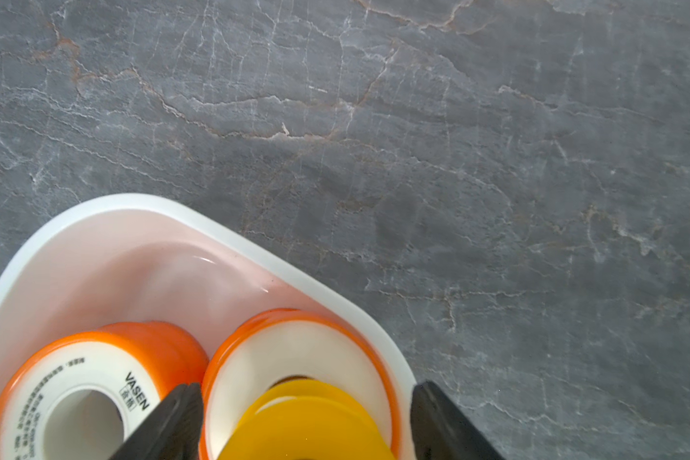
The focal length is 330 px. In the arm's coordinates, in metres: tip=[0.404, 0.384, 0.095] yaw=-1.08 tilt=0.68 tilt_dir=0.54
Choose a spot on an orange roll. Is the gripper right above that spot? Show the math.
Orange roll: at (292, 342)
Where the gripper would land: (307, 399)
Offset right in the picture ≈ -0.007 m
Offset up in the picture ≈ 0.010 m
Picture right, in the arm's axes = (cos(yaw), sin(yaw)) = (cos(-1.08), sin(-1.08)) = (0.471, -0.882)
Picture up, in the arm's axes = (-sin(yaw), cos(yaw)) = (0.882, 0.471)
Move = offset right × picture right + offset up × picture up = -0.007 × (0.471, -0.882) + 0.010 × (0.882, 0.471) = (0.006, 0.011) m
New position = tip + move = (0.404, 0.384) + (0.006, 0.011) = (0.410, 0.395) m
Length of the move = √(0.006² + 0.011²) = 0.013 m
Lined up (within 0.02 m)? 0.013 < 0.02, so yes
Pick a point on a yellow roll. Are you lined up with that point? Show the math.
Yellow roll: at (303, 448)
Where the gripper would land: (307, 399)
Offset right in the picture ≈ -0.002 m
Offset up in the picture ≈ -0.012 m
Picture right, in the arm's axes = (cos(yaw), sin(yaw)) = (cos(-1.08), sin(-1.08)) = (0.471, -0.882)
Picture up, in the arm's axes = (-sin(yaw), cos(yaw)) = (0.882, 0.471)
Move = offset right × picture right + offset up × picture up = -0.002 × (0.471, -0.882) + (-0.012) × (0.882, 0.471) = (-0.012, -0.004) m
New position = tip + move = (0.404, 0.384) + (-0.012, -0.004) = (0.392, 0.380) m
Length of the move = √((-0.012)² + (-0.004)²) = 0.013 m
Lined up (within 0.02 m)? 0.013 < 0.02, so yes
